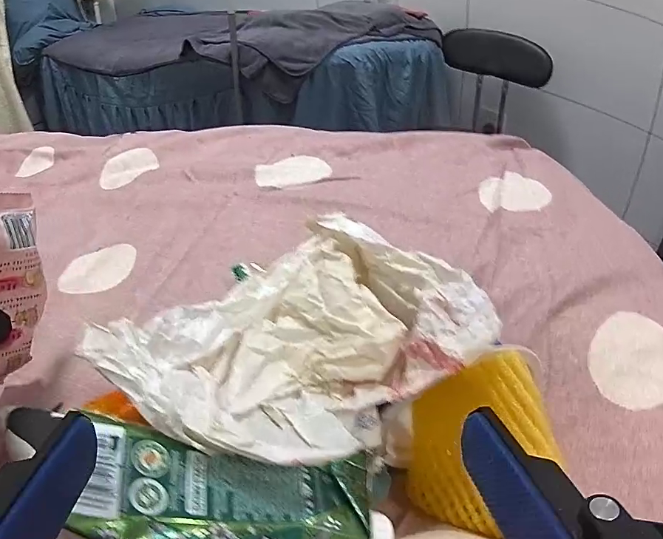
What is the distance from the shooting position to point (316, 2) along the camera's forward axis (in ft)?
4.770

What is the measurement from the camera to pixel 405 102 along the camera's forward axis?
1031 millimetres

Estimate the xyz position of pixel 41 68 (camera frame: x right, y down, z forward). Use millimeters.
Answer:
(-1234, -905, 1546)

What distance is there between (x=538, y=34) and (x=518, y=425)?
1.228 metres

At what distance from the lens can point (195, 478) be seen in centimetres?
13.3

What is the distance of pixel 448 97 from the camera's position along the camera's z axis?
47.33 inches

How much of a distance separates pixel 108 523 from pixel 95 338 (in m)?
0.066

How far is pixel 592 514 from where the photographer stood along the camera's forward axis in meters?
0.066

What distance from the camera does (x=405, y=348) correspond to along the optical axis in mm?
179

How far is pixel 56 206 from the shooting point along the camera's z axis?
0.419 m

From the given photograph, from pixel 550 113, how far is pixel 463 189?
1.004 m

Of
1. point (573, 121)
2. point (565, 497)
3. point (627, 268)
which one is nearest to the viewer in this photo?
point (565, 497)

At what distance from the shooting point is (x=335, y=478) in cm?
16.0

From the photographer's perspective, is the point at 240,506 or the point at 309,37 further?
the point at 309,37

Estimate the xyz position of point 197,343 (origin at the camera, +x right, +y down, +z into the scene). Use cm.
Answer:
(-5.1, 2.8, 16.8)

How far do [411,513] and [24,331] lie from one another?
0.744ft

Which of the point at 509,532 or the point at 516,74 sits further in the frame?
the point at 516,74

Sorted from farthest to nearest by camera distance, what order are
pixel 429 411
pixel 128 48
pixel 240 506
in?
pixel 128 48, pixel 429 411, pixel 240 506

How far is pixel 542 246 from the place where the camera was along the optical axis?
0.971 feet

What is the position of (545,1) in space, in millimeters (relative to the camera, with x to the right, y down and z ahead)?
(592, -713, 968)

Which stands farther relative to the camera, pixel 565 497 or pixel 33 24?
pixel 33 24

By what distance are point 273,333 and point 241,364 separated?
21 mm

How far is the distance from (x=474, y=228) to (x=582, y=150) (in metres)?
1.048
